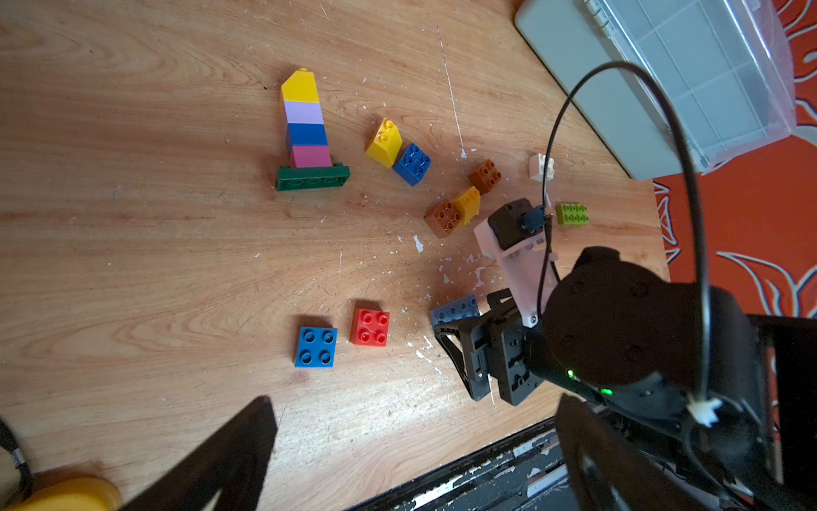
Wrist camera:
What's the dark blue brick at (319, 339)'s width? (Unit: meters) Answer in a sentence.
The estimated width of the dark blue brick at (319, 339) is 0.031 meters.
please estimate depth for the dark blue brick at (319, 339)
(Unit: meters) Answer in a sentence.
From the viewpoint of this photo, the dark blue brick at (319, 339) is 0.251 meters away.
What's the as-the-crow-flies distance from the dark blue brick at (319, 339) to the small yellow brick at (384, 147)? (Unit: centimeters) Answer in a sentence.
Between the dark blue brick at (319, 339) and the small yellow brick at (384, 147), the distance is 18.9 centimeters.
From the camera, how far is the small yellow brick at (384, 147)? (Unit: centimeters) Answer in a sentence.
In camera coordinates, the small yellow brick at (384, 147) has a depth of 30.3 centimeters.
